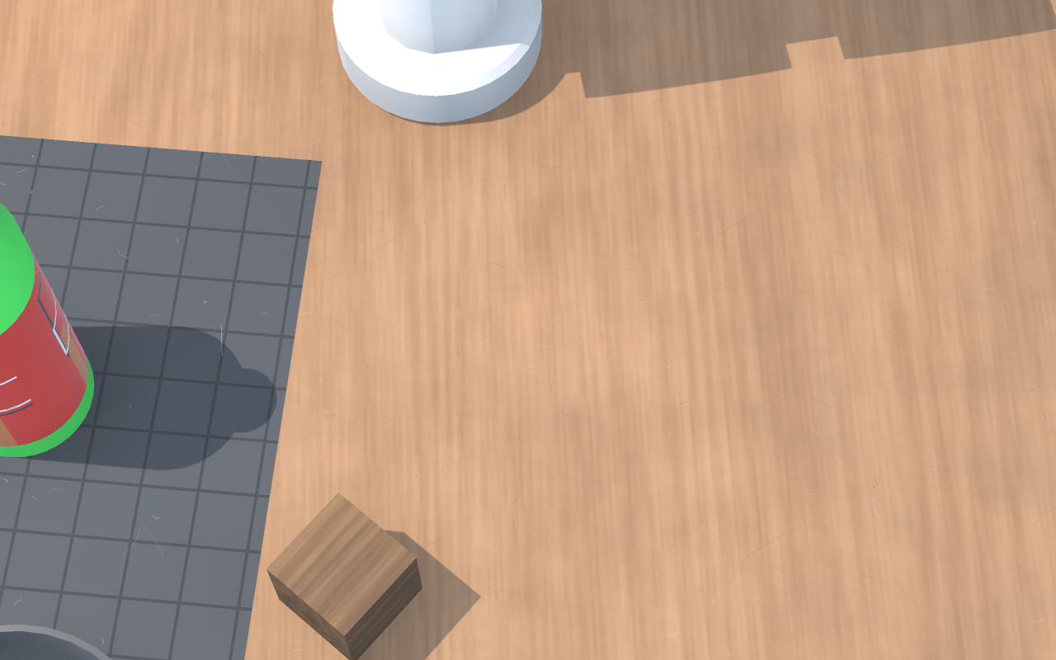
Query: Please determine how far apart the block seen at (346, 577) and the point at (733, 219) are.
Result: I'd say 28.1 centimeters.
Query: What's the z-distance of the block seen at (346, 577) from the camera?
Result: Looks like 89.0 centimeters.
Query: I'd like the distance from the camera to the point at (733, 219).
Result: Somewhere near 101.7 centimeters.
